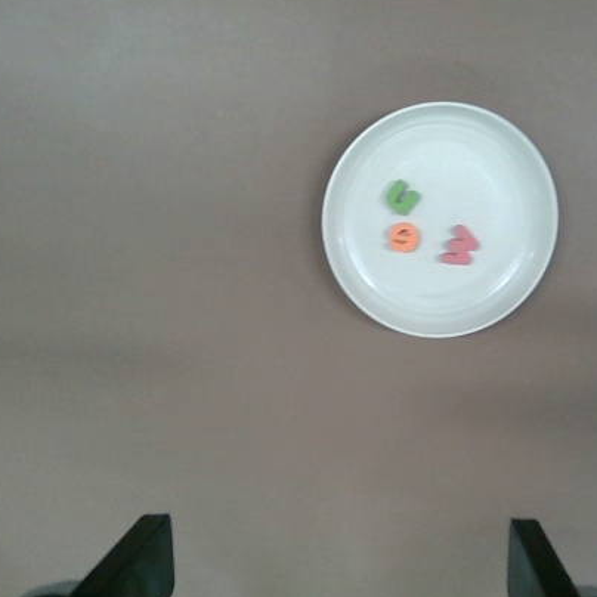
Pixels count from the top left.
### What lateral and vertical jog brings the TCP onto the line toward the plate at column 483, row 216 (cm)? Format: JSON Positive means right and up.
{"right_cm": 10.2, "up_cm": 11.3}

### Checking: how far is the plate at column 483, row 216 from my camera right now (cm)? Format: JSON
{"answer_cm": 49.9}

